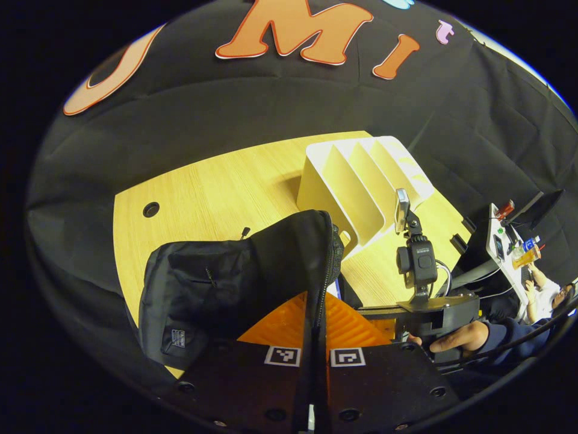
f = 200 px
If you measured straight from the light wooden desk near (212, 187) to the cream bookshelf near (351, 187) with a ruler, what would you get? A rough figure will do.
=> Approx. 38cm.
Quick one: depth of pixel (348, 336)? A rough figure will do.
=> Approx. 8cm.
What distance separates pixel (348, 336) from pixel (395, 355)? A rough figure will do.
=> Approx. 3cm.
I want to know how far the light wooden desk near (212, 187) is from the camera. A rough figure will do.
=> Approx. 53cm.
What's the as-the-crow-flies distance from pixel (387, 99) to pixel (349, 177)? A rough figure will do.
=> Approx. 61cm.
